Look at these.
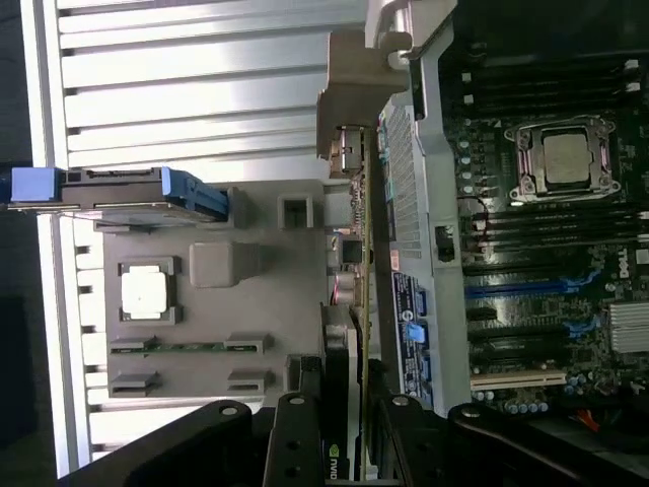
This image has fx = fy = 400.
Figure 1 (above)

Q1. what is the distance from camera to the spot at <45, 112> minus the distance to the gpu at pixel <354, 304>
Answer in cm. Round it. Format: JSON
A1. {"estimate_cm": 25}

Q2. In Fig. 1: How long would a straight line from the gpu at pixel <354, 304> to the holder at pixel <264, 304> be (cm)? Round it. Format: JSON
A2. {"estimate_cm": 25}

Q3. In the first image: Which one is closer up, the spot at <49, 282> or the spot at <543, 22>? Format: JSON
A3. {"estimate": "spot at <543, 22>"}

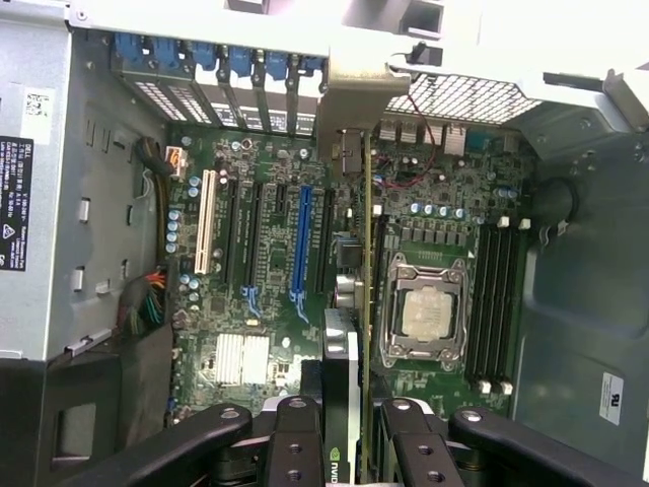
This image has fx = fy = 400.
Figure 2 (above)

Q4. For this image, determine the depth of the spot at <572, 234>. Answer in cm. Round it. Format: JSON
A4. {"estimate_cm": 31}

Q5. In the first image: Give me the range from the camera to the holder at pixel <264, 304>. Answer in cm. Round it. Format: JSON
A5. {"estimate_cm": 39}

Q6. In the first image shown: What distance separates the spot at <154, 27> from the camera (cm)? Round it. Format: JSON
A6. {"estimate_cm": 40}

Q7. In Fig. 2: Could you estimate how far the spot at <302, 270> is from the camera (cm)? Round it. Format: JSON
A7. {"estimate_cm": 34}

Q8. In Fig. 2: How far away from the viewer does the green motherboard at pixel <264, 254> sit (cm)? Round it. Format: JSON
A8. {"estimate_cm": 35}

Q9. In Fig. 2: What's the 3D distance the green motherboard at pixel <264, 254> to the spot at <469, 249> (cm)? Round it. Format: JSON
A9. {"estimate_cm": 18}

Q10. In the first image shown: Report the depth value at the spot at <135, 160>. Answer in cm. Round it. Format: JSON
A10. {"estimate_cm": 40}

